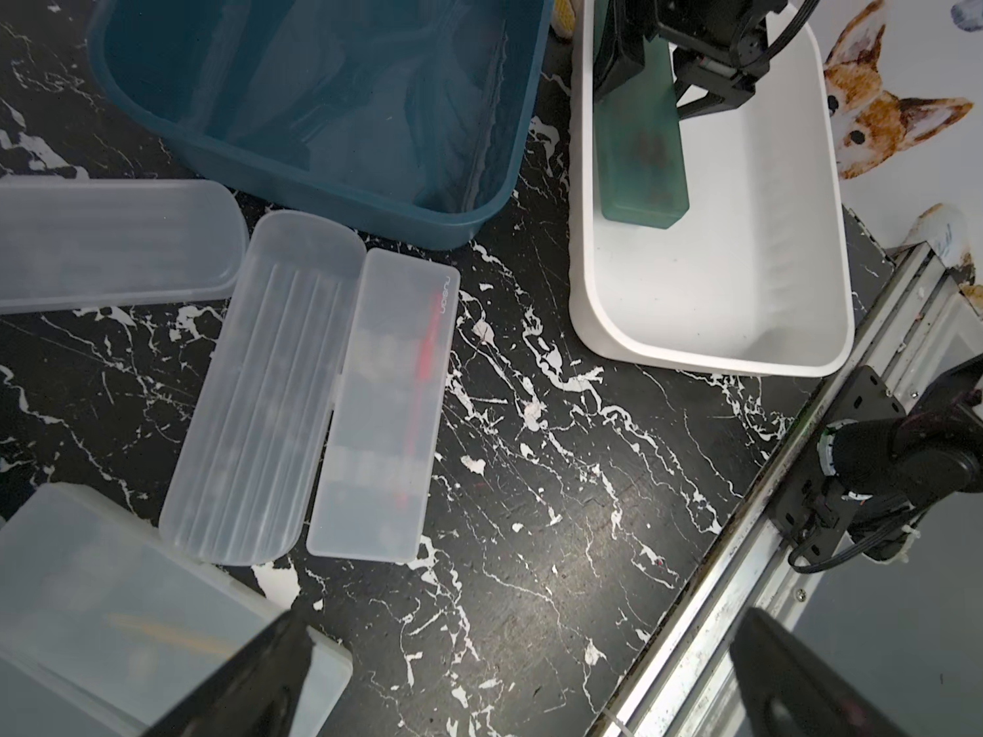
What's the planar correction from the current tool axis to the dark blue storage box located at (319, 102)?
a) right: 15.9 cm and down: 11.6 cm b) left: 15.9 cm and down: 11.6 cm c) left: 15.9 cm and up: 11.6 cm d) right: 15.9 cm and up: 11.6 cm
c)
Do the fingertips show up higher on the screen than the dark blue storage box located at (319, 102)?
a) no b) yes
a)
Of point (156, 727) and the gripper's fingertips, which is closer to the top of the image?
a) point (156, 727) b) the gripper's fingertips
b)
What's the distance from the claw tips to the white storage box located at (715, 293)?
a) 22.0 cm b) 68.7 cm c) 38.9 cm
c)
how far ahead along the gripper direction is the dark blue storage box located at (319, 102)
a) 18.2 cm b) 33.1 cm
b)
